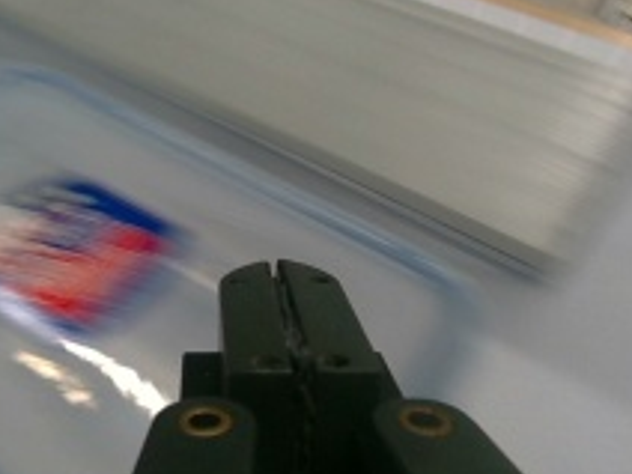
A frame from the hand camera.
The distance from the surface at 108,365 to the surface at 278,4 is 0.26 m.
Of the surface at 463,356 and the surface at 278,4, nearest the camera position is the surface at 463,356.
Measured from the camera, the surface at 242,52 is 0.37 m away.
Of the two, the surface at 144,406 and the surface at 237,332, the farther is the surface at 144,406.
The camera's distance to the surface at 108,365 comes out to 0.24 m.
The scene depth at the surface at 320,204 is 0.31 m.
